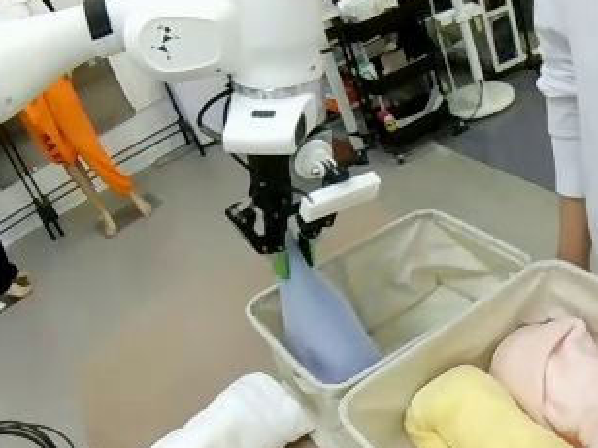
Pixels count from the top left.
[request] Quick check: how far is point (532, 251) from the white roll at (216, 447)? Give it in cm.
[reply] approx 188.4 centimeters
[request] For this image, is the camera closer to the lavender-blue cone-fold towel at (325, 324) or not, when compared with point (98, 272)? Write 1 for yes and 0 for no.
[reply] 1
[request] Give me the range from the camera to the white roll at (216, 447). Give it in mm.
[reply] That's 741 millimeters.
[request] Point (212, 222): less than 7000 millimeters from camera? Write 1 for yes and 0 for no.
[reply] 1
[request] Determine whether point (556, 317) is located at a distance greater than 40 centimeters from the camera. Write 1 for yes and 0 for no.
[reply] 1
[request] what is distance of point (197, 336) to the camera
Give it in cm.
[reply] The camera is 106.3 centimeters from point (197, 336).
